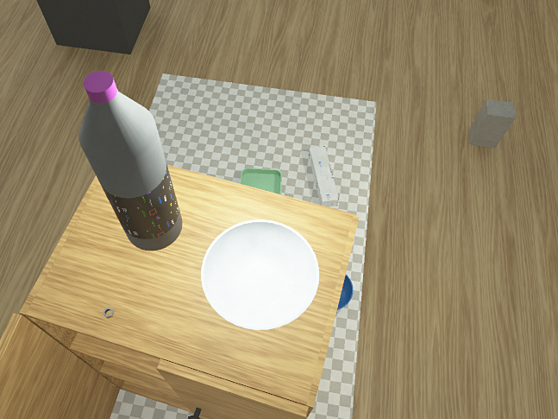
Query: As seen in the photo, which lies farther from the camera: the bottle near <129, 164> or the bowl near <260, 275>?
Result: the bowl
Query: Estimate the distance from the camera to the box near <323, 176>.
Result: The box near <323, 176> sits about 147.8 centimetres away.
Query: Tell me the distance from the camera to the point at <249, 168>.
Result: That's 149.9 centimetres.
